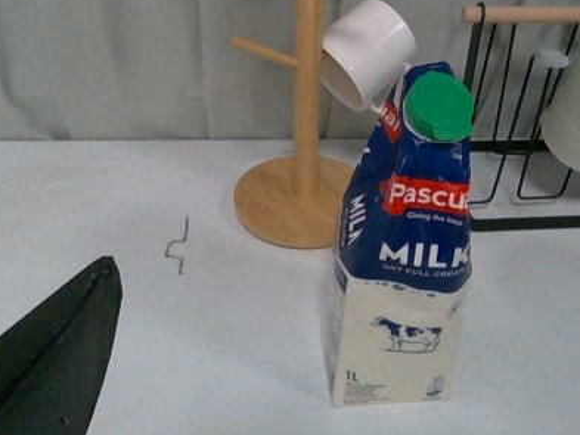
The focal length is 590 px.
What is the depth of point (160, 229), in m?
0.51
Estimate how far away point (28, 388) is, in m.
0.07
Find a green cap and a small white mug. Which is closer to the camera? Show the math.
Green cap: pixel (439, 102), depth ≈ 26.4 cm
Small white mug: pixel (371, 43), depth ≈ 45.9 cm
Comparison: 26.4 < 45.9
Closer: green cap
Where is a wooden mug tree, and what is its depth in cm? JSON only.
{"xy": [288, 198], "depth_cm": 52.3}
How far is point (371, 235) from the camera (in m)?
0.28
